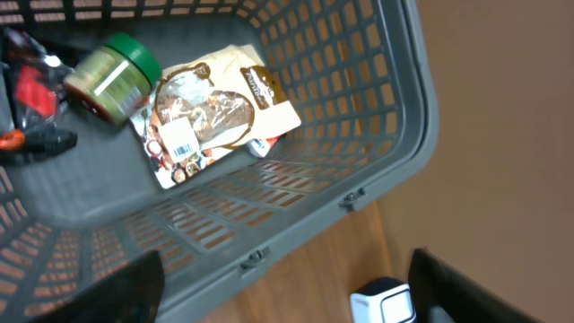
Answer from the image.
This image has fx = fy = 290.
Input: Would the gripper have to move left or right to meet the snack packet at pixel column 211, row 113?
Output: left
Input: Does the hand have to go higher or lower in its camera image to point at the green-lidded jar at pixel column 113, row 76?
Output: up
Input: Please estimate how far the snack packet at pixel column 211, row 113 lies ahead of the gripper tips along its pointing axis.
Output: 32.1 cm
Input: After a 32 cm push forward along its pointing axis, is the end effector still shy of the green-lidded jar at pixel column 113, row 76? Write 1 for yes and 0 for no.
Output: 0
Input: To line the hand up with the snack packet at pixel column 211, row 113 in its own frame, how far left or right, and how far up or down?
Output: left 10.8 cm, down 4.5 cm
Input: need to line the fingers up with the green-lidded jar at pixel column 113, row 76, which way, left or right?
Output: left
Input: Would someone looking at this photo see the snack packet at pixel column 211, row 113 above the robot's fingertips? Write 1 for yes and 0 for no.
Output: 1
